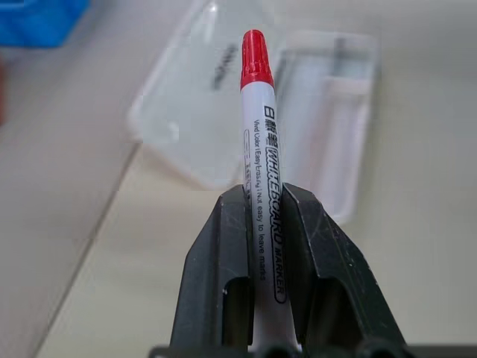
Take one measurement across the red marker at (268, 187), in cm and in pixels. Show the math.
Physical span ≈ 1.1 cm
Edges: (245, 189), (281, 187)
Apparent span = √((281 - 245)² + (189 - 187)²) = 36 px
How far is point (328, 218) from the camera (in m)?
0.07
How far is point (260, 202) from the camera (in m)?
0.09
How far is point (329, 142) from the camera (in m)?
0.24
